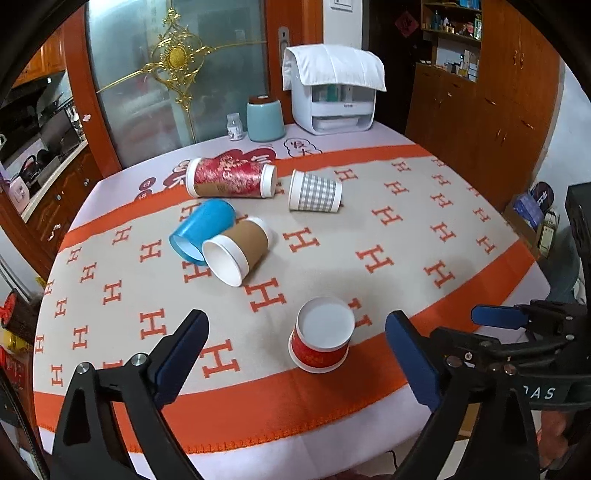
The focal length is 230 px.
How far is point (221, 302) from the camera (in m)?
0.289
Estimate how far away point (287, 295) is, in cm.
29.5
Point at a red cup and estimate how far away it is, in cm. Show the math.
Location: (325, 324)
Endpoints: (294, 327), (349, 342)
Size in pixels = sqrt((349 - 294)**2 + (342 - 327)**2) = 57 px
Real size ~ 4.9 cm
Depth = focal length * real size / size in pixels = 230 * 4.9 / 57 = 19.8 cm
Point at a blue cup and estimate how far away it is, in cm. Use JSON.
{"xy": [212, 219], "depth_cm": 32.2}
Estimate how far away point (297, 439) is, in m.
0.179
